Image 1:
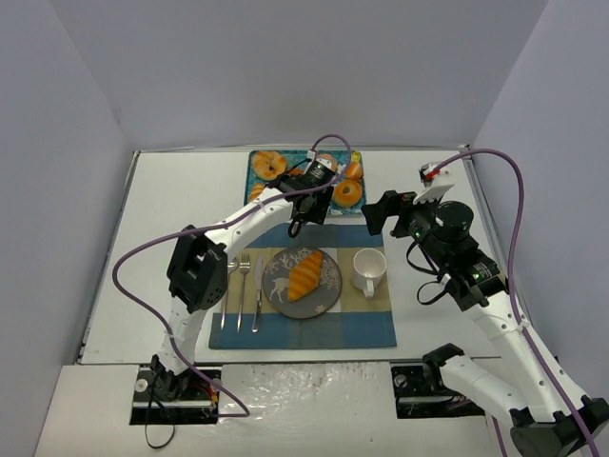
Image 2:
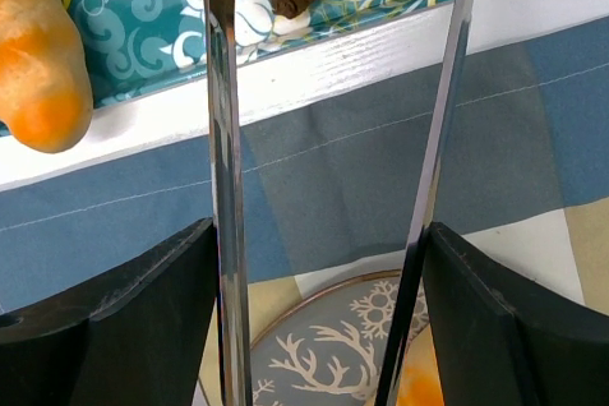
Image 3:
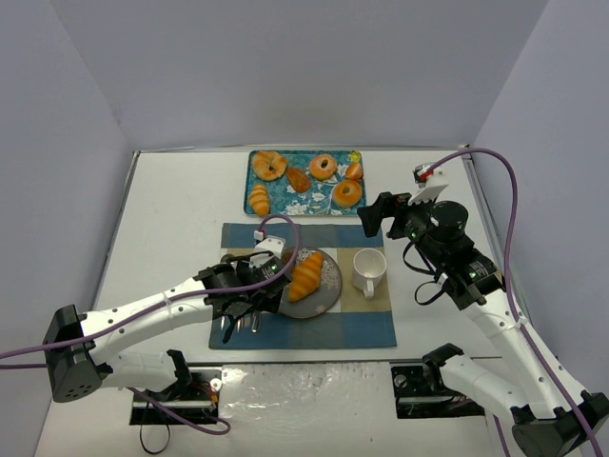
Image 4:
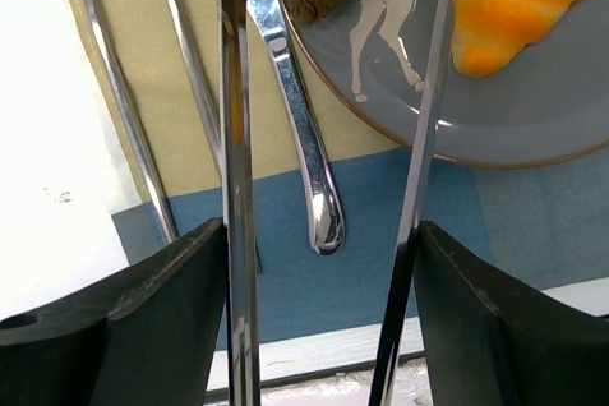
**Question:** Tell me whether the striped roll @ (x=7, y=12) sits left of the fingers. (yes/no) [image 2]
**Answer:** yes

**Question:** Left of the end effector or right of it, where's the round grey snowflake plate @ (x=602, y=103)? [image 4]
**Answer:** right

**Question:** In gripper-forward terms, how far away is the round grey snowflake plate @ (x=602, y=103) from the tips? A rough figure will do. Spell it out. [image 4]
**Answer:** ninety-two millimetres

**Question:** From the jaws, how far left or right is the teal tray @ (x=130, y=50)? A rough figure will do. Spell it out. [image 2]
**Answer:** ninety-eight millimetres left

